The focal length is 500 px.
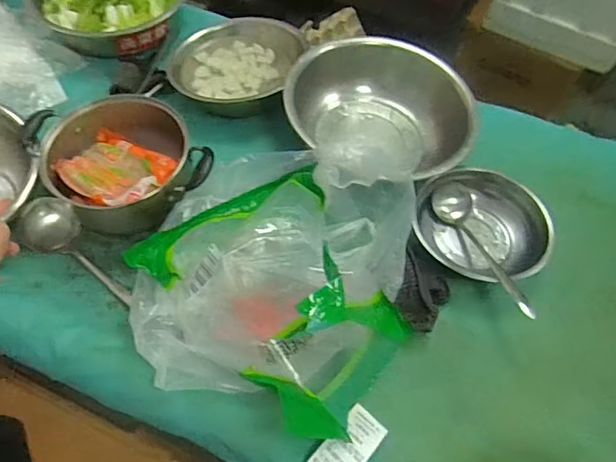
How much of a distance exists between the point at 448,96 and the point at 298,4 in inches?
63.28

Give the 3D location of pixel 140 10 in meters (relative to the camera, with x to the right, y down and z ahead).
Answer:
(-0.364, -0.480, 1.074)

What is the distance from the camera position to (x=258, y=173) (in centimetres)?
82.0

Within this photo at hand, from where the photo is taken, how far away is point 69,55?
1.026m

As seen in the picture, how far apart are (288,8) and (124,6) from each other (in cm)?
140.6

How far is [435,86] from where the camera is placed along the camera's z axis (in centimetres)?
92.5

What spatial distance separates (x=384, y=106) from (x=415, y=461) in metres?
0.671

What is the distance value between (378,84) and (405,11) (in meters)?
1.347

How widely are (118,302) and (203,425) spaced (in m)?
0.241

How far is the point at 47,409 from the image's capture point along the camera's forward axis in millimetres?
1415

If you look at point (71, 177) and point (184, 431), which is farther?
point (71, 177)

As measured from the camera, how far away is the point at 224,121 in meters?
1.034

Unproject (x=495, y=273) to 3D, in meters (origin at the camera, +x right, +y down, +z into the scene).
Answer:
(0.290, 0.066, 0.794)

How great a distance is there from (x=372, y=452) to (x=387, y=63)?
0.652 m

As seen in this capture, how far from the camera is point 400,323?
2.132ft

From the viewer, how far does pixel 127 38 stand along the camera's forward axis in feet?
3.392

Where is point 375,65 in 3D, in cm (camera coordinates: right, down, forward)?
(12.3, -30.4, 92.9)

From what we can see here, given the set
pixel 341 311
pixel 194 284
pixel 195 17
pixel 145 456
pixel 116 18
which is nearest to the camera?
pixel 341 311

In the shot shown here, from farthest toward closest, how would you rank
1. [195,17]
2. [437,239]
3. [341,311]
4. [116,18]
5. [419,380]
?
1. [195,17]
2. [116,18]
3. [437,239]
4. [419,380]
5. [341,311]

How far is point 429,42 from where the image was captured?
7.052ft

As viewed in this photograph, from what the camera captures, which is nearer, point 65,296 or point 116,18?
point 65,296

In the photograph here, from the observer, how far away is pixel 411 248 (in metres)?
0.793

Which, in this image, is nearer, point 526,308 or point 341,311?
point 341,311
